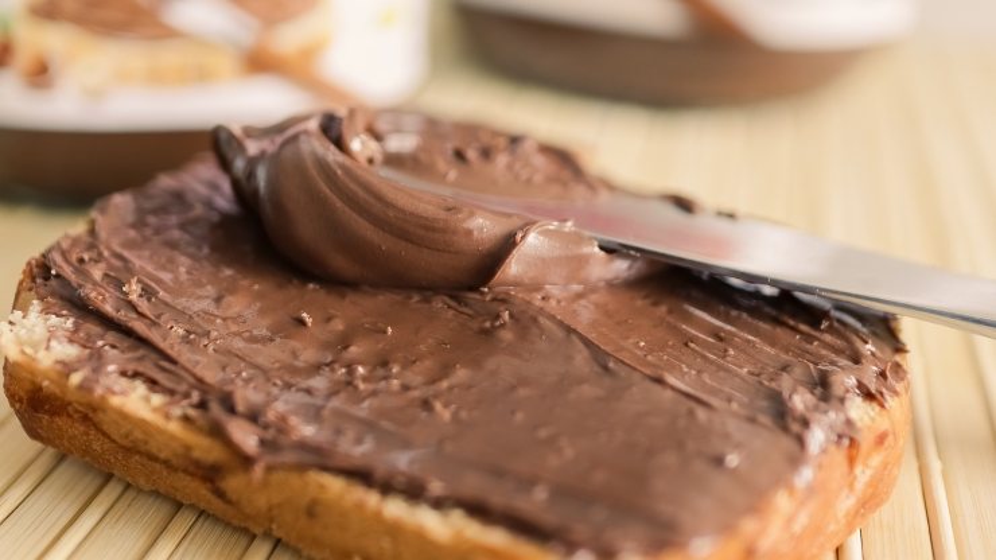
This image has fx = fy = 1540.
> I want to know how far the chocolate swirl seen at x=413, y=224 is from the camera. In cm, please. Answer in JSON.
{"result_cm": 18.8}
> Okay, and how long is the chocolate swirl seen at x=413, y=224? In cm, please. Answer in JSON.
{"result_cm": 5.5}
